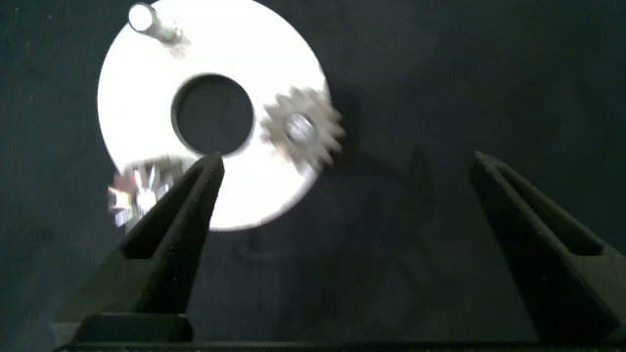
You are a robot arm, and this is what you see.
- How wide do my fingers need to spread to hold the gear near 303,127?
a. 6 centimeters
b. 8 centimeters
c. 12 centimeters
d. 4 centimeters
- d
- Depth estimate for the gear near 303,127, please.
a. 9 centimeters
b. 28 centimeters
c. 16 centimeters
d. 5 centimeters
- c
